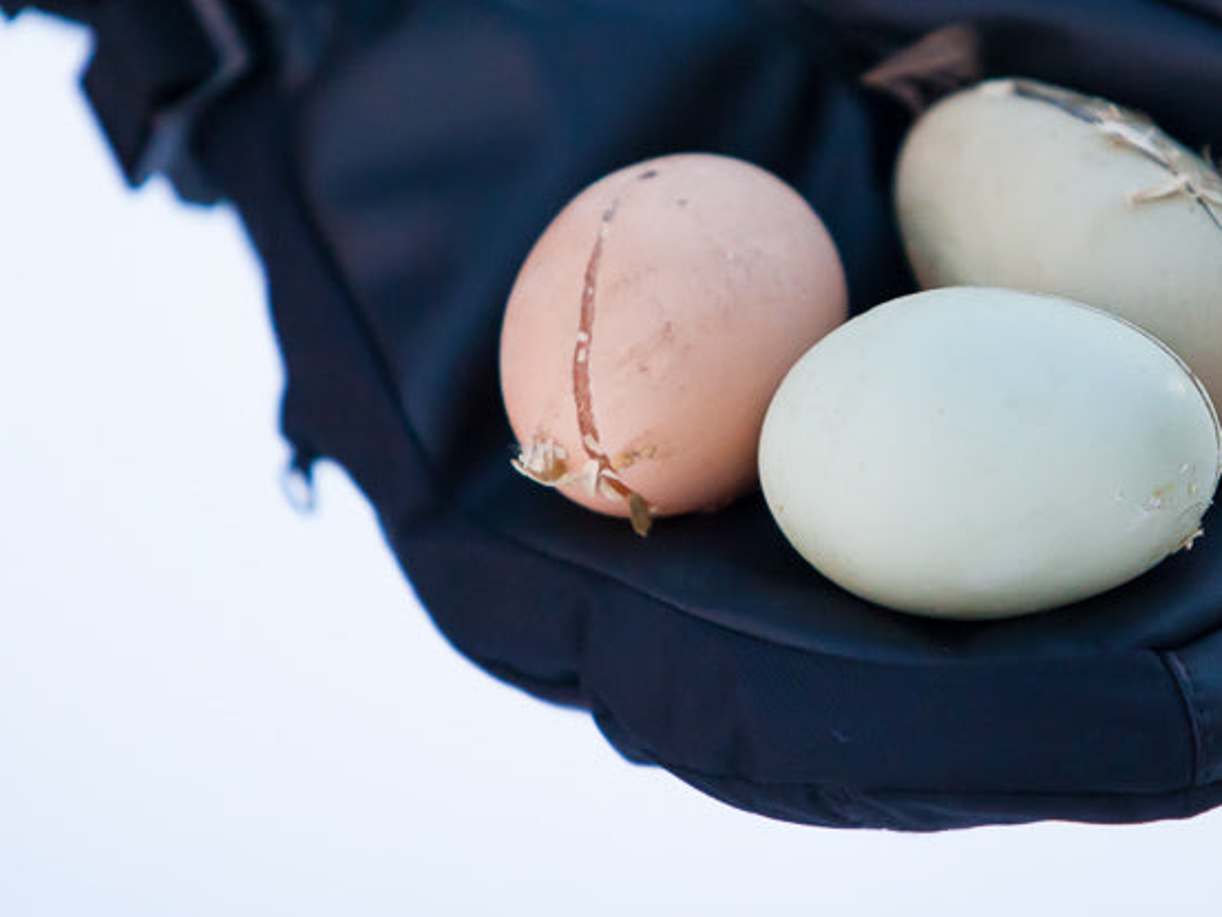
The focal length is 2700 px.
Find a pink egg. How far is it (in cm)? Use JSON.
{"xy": [661, 334], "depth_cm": 32.6}
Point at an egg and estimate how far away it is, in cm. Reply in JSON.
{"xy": [991, 454], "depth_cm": 30.4}
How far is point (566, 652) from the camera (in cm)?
34.5
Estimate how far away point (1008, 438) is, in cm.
30.5
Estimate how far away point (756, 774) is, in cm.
31.9
